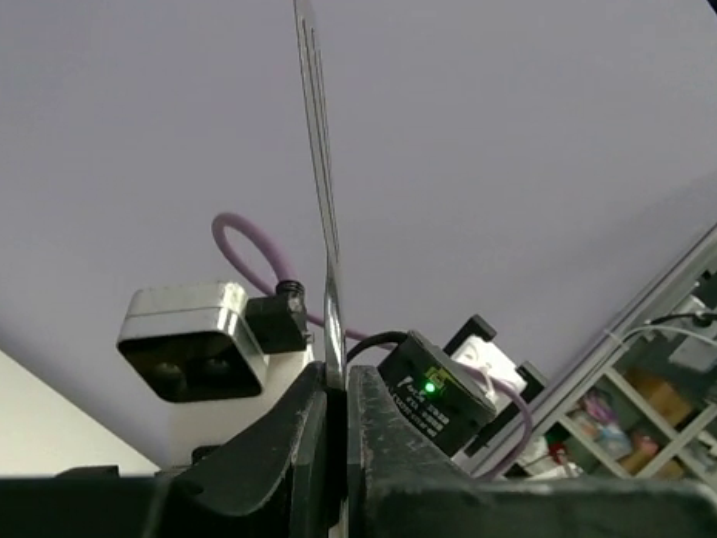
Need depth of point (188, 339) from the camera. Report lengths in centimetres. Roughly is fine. Approximately 21 centimetres.
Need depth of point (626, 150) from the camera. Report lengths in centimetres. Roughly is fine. Approximately 82 centimetres.
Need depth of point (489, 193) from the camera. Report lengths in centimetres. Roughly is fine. Approximately 80 centimetres.
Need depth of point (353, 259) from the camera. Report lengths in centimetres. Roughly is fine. Approximately 80 centimetres.
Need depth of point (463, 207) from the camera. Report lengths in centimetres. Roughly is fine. Approximately 80 centimetres.
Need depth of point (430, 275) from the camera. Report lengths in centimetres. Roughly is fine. Approximately 81 centimetres.
